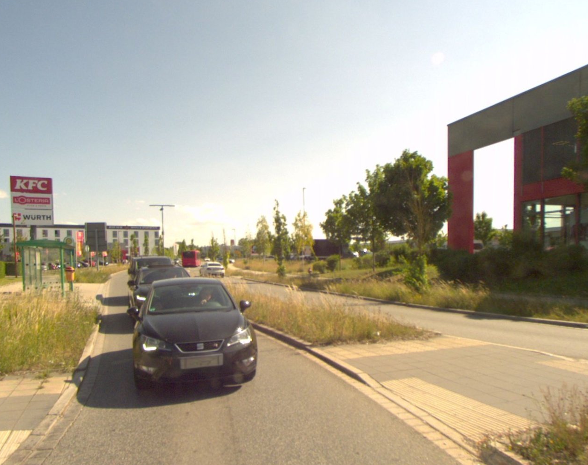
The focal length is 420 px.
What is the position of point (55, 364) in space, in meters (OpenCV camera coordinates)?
(-4.04, 2.22, 6.60)

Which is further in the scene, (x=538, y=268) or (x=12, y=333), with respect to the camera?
(x=538, y=268)

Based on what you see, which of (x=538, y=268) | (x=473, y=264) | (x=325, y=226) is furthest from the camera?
(x=325, y=226)

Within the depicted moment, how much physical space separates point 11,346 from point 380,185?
24911 millimetres

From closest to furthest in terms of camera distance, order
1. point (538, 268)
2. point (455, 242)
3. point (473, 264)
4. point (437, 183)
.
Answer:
point (538, 268), point (473, 264), point (437, 183), point (455, 242)

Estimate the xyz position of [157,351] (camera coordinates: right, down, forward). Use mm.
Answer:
(-1694, 1464, 4944)

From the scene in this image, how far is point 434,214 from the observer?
28323 mm

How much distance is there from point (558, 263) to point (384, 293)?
8.51 metres

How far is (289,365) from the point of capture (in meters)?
7.06

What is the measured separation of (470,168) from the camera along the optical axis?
114 feet

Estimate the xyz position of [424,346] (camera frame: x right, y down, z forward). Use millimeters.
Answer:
(2517, 2249, 8354)

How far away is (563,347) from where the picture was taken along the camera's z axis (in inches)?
343

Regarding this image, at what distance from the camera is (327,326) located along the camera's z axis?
8823mm

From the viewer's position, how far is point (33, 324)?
9.13 m

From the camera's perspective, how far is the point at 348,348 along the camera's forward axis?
785cm

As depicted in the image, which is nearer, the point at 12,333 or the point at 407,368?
the point at 407,368

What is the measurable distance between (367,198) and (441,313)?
19.4m

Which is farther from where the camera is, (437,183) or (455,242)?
(455,242)

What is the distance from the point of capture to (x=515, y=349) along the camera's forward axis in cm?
836

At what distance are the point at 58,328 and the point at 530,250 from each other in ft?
68.1

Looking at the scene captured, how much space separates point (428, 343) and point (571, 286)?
13624 millimetres

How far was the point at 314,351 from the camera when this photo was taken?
761 centimetres

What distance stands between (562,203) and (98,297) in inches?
1234
